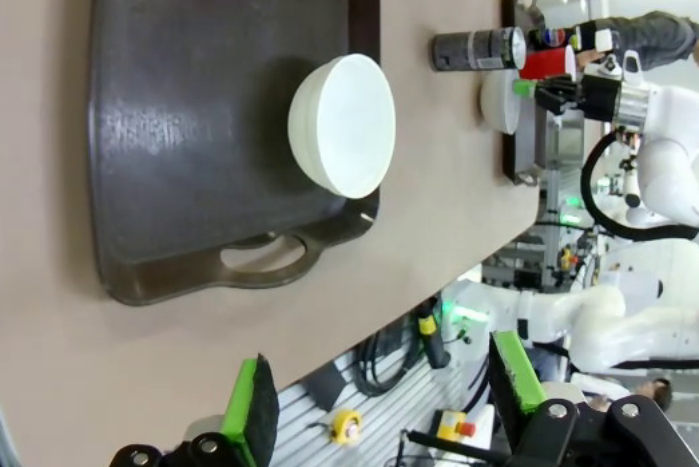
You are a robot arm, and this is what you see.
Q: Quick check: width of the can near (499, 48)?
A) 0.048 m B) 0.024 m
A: A
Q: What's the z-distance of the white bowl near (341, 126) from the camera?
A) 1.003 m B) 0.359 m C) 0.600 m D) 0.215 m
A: B
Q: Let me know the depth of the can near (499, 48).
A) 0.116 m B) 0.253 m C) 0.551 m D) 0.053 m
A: C
